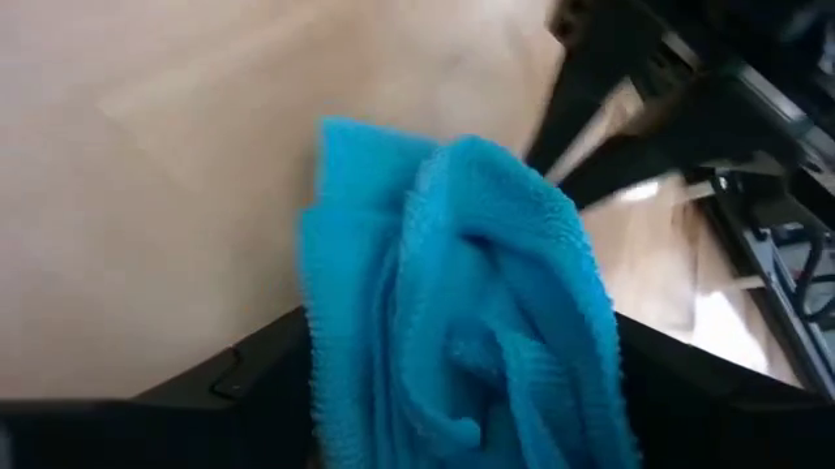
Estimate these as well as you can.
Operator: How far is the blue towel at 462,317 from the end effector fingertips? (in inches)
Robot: 0.7 inches
